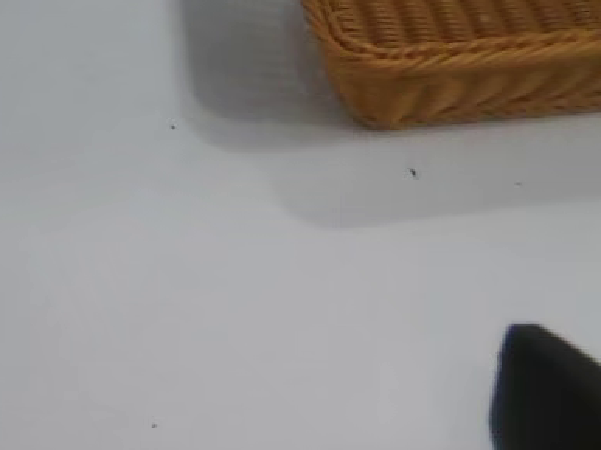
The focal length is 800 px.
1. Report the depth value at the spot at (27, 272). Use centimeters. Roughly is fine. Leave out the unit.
38
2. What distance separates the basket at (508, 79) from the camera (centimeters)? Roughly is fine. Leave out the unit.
39
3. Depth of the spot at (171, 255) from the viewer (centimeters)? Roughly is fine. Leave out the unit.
39
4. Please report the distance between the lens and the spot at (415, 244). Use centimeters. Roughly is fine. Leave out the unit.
40
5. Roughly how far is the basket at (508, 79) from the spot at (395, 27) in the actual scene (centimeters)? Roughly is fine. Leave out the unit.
10
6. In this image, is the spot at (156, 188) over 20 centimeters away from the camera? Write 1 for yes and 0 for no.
1
